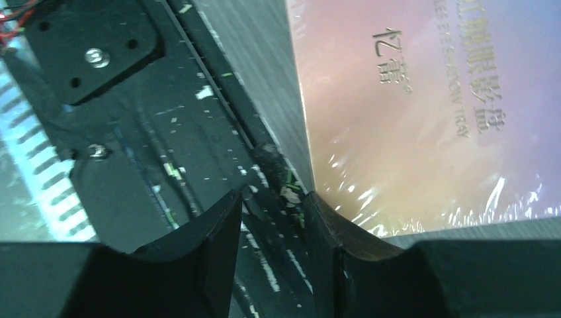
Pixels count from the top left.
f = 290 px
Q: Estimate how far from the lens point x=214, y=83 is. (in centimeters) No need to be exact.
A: about 17 cm
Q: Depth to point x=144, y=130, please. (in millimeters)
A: about 167 mm
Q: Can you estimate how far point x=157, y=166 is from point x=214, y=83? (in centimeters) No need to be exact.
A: about 6 cm
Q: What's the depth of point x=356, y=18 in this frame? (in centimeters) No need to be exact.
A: about 15 cm
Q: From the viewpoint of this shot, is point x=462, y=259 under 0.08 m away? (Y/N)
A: Y
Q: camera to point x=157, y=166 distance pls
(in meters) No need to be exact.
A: about 0.16 m
